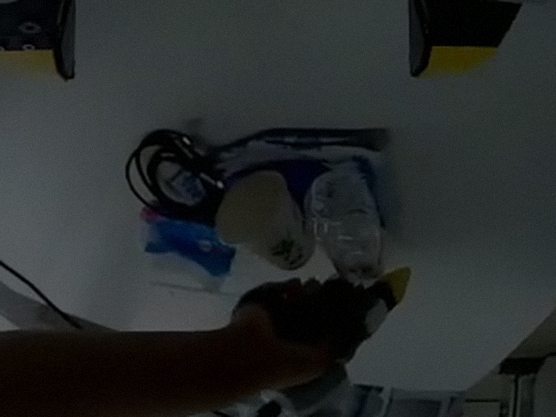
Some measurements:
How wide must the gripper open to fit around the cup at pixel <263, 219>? 8.8 centimetres
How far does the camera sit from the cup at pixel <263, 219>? 27.9 centimetres
